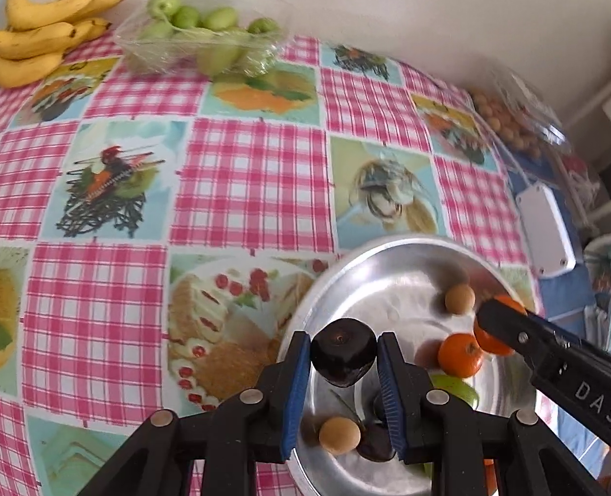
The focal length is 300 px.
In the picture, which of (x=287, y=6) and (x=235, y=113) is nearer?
(x=235, y=113)

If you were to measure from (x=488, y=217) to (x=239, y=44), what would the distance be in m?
0.314

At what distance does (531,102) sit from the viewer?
0.980 ft

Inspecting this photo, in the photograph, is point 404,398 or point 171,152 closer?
point 404,398

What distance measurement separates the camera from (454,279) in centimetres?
23.1

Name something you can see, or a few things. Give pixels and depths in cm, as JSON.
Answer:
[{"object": "pink checked tablecloth", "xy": [247, 176], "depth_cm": 23.2}, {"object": "dark plum", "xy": [344, 352], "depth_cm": 11.3}]

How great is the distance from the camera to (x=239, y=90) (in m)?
0.268

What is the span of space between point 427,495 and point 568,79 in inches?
26.66

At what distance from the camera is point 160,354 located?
16.9 cm

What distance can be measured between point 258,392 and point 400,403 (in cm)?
4.1

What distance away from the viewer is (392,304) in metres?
0.219

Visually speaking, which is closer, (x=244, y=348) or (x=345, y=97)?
(x=244, y=348)

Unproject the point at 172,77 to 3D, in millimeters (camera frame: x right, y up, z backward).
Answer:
(-143, 178, -256)

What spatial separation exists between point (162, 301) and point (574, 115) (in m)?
0.731

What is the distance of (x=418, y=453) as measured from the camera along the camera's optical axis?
60 mm

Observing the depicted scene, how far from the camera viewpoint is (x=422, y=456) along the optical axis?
0.060 m

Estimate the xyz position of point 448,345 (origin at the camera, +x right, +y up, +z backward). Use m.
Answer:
(0.104, -0.072, -0.195)

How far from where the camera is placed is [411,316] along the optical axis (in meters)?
0.220
